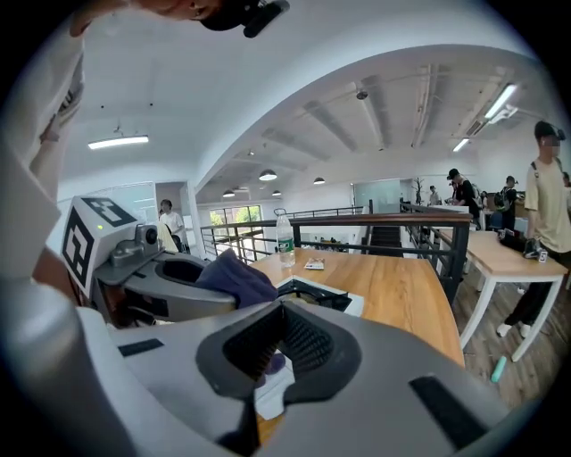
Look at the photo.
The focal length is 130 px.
**Point to any cloth.**
column 235, row 278

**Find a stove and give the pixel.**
I can't tell, because I don't see any stove.

**Is the surface at column 193, row 219 nearer the camera than the surface at column 391, row 147, or is it the reverse? Use a full sentence.**
Between the surface at column 193, row 219 and the surface at column 391, row 147, the one closer to the camera is the surface at column 193, row 219.

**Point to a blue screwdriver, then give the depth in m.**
I can't spot any blue screwdriver.

